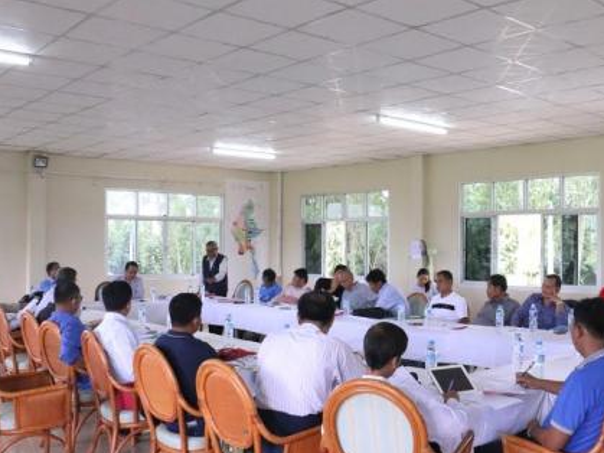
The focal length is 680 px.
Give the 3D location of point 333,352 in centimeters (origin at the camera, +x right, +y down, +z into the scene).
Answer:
(14, 55, 297)

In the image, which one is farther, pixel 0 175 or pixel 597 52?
pixel 0 175

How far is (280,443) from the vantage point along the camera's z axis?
9.06ft

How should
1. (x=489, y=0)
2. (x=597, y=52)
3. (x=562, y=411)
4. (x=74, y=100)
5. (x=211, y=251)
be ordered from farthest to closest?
(x=211, y=251)
(x=74, y=100)
(x=597, y=52)
(x=489, y=0)
(x=562, y=411)

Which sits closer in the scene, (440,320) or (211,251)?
(440,320)

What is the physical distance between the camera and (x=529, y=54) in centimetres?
518

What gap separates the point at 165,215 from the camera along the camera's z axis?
1264cm

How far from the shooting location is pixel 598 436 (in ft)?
8.05

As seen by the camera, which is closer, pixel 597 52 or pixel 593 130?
pixel 597 52

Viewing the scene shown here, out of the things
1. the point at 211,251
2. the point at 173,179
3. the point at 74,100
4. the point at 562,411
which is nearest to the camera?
the point at 562,411

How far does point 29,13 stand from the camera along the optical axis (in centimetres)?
456

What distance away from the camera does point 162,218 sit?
12605mm

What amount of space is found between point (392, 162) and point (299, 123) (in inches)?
143

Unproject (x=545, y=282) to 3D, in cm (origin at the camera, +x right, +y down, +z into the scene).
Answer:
(229, 52, 626)

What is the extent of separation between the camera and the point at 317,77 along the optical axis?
6039 millimetres

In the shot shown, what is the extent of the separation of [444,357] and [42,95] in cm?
469

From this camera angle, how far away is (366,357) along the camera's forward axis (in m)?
2.55

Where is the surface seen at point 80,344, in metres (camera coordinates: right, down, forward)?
(-1.35, 0.72, 4.28)

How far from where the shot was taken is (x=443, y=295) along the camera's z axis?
22.0ft

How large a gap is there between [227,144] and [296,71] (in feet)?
14.6

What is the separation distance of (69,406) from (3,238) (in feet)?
25.5

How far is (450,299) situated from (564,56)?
252 centimetres

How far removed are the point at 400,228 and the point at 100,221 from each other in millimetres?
5066
